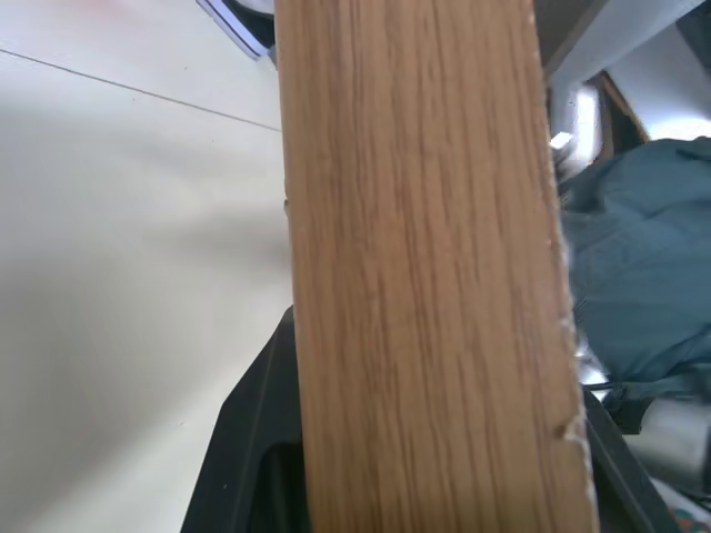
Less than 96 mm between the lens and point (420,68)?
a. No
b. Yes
b. Yes
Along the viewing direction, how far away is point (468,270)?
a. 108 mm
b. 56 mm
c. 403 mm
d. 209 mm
b. 56 mm
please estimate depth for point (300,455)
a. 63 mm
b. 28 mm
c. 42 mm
a. 63 mm
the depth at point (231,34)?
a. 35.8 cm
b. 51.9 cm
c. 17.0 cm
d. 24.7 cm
b. 51.9 cm
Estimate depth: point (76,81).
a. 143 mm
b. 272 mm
b. 272 mm
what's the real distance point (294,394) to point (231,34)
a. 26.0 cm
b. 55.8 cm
b. 55.8 cm
